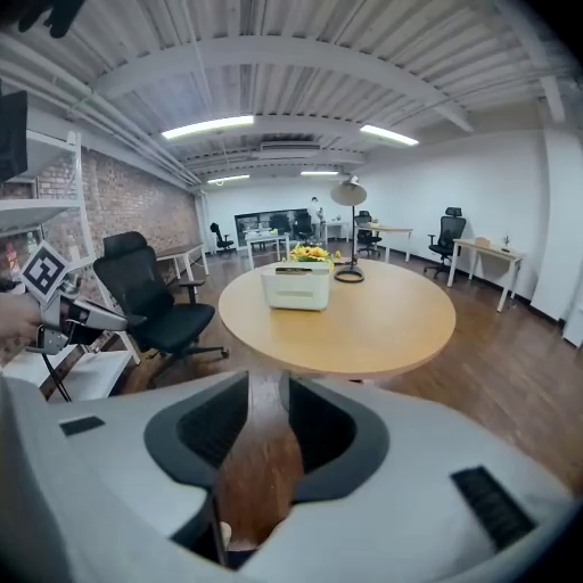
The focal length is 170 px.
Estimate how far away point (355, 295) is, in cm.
60.3
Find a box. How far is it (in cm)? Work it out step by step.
Position in the image: (297, 285)
Opposite edges: (263, 285), (329, 285)
Size in pixels = 329 - 263 = 66 px
True size ~ 19.9 cm
Depth = focal length * true size / size in pixels = 170 * 19.9 / 66 = 51.3 cm
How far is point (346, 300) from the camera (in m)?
0.58
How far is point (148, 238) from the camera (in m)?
2.72
